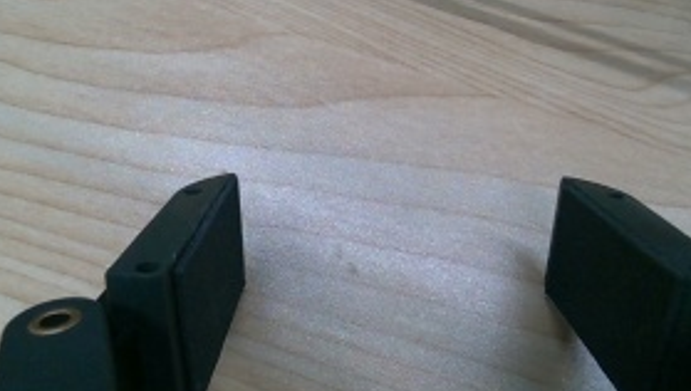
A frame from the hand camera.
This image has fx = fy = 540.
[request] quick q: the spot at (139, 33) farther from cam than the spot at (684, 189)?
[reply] yep
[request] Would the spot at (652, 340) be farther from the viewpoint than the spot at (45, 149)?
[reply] nope
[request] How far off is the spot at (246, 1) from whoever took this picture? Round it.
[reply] about 0.15 meters
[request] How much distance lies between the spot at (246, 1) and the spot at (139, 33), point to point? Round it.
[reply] about 0.03 meters
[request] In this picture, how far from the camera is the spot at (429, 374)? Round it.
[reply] about 0.10 meters
